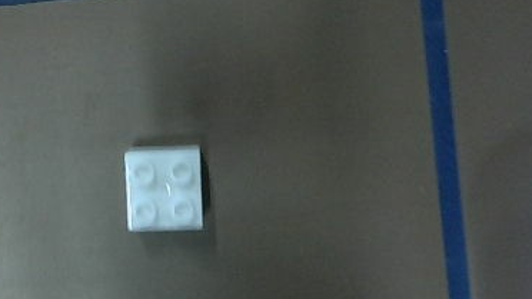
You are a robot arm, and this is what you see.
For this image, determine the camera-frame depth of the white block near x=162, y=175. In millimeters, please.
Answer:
281 mm.
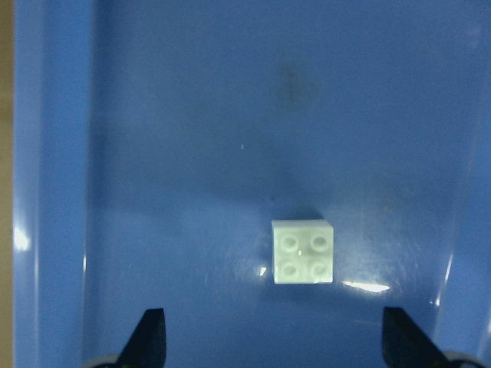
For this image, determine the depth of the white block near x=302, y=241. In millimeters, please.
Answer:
198 mm.
